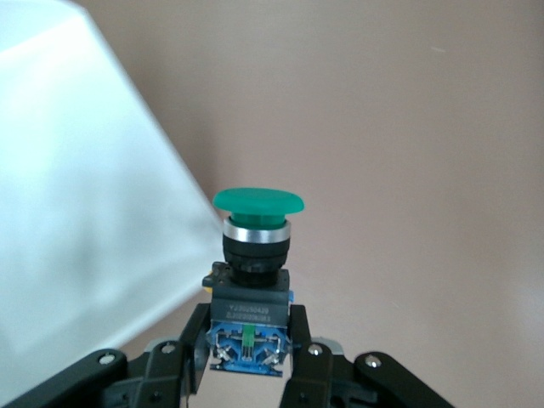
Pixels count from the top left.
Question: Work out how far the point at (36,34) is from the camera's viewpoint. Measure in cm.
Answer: About 30.4 cm.

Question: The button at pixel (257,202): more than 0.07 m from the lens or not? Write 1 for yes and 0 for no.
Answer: 1

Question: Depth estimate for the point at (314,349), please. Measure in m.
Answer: It's 0.116 m away.

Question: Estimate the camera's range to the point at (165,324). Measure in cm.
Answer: I'd say 29.7 cm.

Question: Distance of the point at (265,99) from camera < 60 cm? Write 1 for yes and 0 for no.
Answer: 1

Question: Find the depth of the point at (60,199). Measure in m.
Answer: Depth: 0.292 m.

